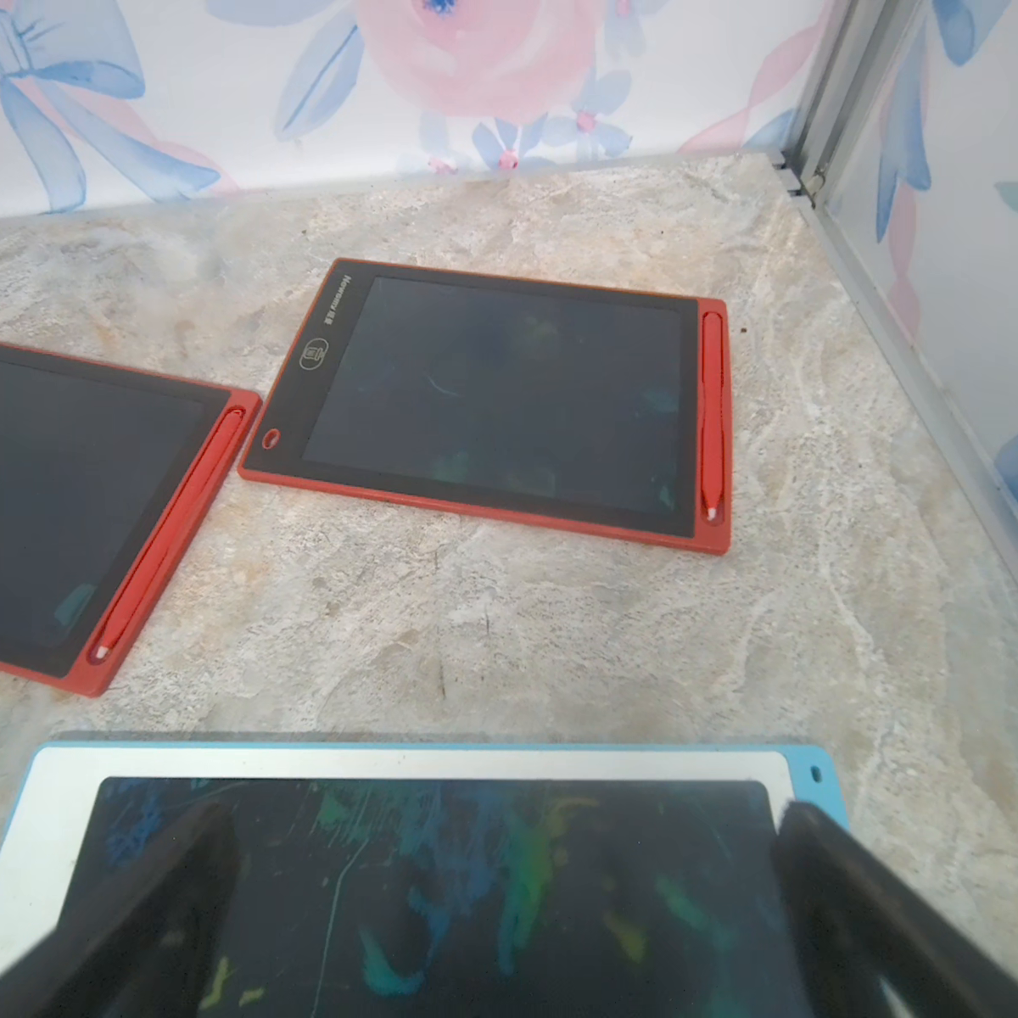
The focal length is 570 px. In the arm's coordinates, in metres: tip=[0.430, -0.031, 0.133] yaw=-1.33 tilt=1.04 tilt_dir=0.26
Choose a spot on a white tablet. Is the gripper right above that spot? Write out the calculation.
White tablet: at (459, 878)
Going straight down, the gripper lands at: (526, 867)
Gap right in the image: about -0.023 m
Gap up in the image: about -0.004 m
Image right, in the arm's axes = (cos(yaw), sin(yaw)) = (cos(-1.33), sin(-1.33)) = (0.238, -0.971)
Image up, in the arm's axes = (-sin(yaw), cos(yaw)) = (0.971, 0.238)
Move = gap right * image right + gap up * image up = -0.023 * (0.238, -0.971) + (-0.004) * (0.971, 0.238) = (-0.009, 0.021) m
New position = tip + move = (0.430, -0.031) + (-0.009, 0.021) = (0.421, -0.010) m
Distance to move = sqrt((-0.009)^2 + 0.021^2) = 0.023 m
Lined up (within 0.02 m)? 0.023 >= 0.02, so no
